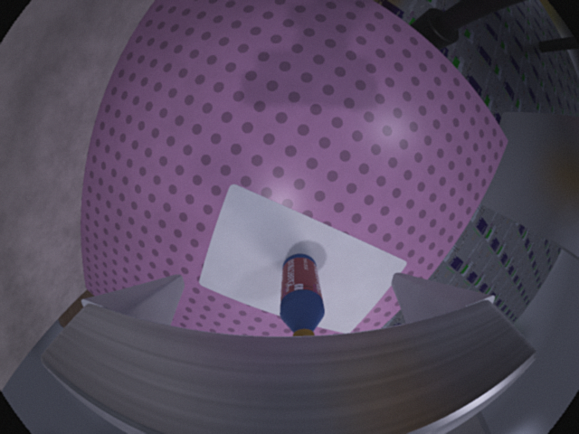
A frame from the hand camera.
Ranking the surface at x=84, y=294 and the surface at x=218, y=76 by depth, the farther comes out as the surface at x=84, y=294.
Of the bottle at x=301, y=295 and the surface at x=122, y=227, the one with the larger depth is the surface at x=122, y=227.
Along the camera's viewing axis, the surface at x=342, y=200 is 367 millimeters out.
